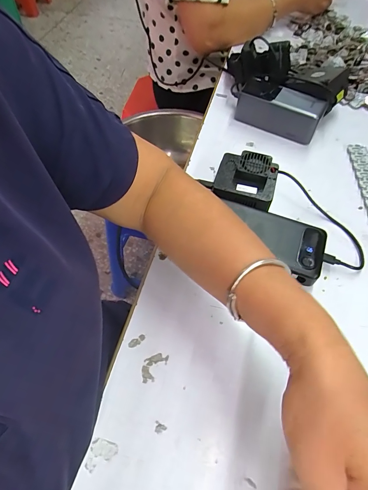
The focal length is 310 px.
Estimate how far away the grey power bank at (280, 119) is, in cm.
49.0
